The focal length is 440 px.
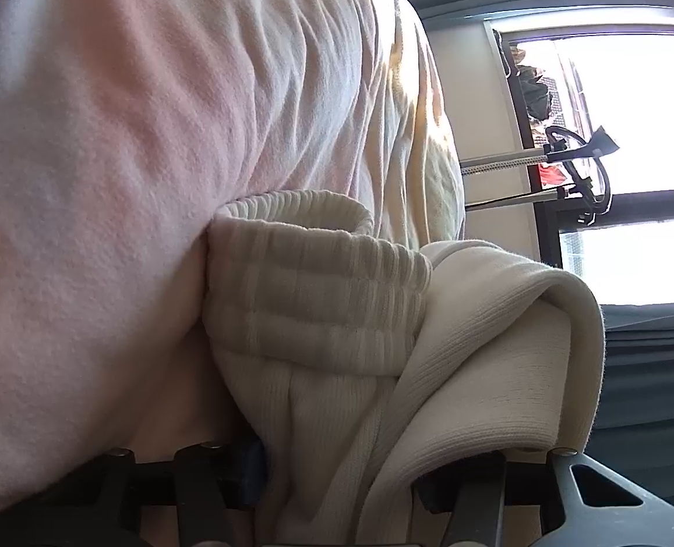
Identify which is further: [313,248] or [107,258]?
[313,248]

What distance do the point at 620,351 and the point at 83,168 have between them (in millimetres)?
1917

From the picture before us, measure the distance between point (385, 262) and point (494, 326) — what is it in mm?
30

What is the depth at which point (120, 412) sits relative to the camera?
0.09 metres

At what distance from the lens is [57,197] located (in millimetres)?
69

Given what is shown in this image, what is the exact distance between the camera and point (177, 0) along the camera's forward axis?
10.3 centimetres

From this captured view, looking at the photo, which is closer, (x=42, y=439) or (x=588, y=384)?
(x=42, y=439)

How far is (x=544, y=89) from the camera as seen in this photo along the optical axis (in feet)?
5.48

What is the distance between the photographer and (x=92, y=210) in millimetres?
76

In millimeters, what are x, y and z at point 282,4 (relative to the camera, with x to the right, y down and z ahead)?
(-23, -118, 162)

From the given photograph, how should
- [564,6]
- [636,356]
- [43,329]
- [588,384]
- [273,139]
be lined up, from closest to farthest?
[43,329] → [588,384] → [273,139] → [564,6] → [636,356]

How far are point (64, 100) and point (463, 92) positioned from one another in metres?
1.73

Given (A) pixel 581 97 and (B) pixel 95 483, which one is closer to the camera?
(B) pixel 95 483

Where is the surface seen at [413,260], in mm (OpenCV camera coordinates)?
(19, -3, 109)

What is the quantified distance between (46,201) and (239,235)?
0.05m

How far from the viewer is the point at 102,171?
0.256ft

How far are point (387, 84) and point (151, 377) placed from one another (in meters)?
0.34

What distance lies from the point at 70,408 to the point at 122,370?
0.054 feet

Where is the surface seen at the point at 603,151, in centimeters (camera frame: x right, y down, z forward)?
(83.2, -40.7, 115.4)

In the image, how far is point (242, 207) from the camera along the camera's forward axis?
12.9 centimetres

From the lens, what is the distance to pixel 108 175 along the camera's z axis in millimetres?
79

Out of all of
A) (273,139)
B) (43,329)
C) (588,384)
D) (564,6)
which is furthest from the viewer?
(564,6)

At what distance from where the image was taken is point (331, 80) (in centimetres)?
19.3
